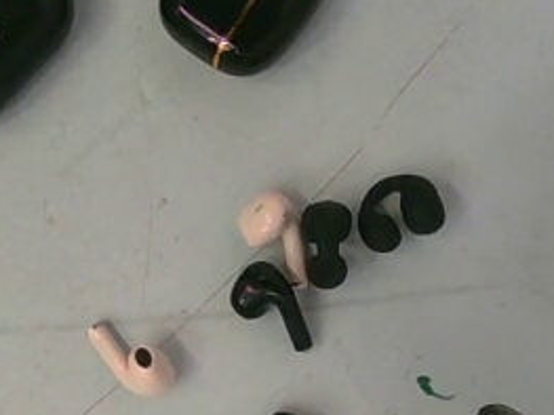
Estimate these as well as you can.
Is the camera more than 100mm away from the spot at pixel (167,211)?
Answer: Yes
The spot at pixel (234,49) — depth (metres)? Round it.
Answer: 0.28m
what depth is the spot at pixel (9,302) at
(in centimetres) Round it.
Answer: 28cm
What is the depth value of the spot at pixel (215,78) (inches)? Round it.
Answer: 12in
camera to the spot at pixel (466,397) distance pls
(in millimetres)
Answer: 282mm
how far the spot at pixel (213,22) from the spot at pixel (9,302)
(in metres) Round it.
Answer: 0.11m
